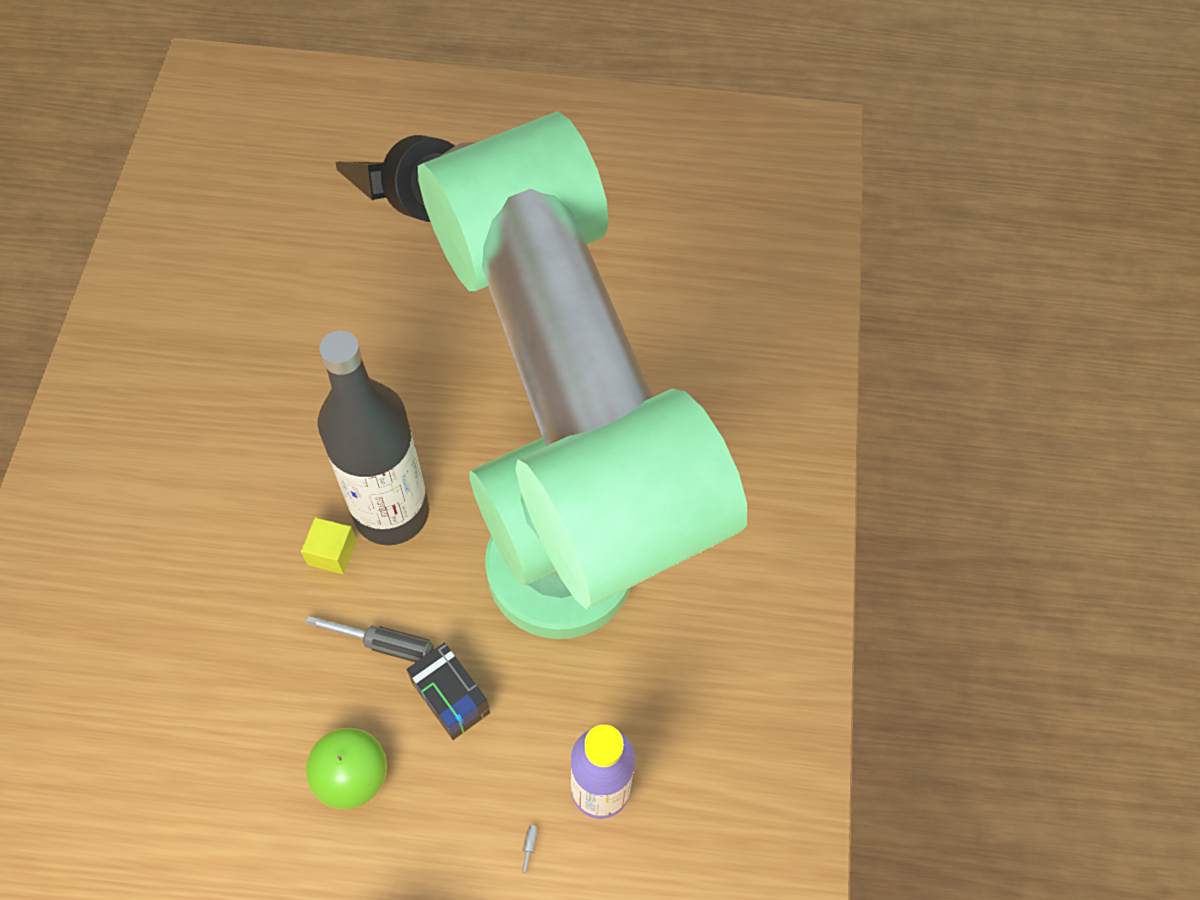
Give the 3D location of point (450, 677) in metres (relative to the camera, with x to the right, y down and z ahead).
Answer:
(-0.134, 0.203, 1.089)

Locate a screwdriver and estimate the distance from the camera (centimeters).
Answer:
(380,639), 113.0 centimeters

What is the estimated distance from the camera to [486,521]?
3.521ft

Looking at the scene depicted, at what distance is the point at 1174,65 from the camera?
239.7 cm

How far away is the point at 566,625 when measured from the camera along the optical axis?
1.13 metres

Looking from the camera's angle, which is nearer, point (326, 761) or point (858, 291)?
point (326, 761)

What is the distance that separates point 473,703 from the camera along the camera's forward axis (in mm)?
1079

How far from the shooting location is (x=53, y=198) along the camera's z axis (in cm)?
219.8

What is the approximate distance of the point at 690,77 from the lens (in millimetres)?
2361

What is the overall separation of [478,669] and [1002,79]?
178.2 cm

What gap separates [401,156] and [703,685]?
1.814 feet

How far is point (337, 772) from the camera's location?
1032mm

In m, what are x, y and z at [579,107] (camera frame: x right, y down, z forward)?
(-0.025, -0.412, 1.468)

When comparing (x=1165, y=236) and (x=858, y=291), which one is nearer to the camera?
(x=858, y=291)

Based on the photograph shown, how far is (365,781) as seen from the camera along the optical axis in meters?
1.04

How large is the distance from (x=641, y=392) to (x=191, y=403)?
0.63 meters

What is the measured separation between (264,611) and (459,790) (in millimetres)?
257

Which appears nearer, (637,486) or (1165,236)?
(637,486)
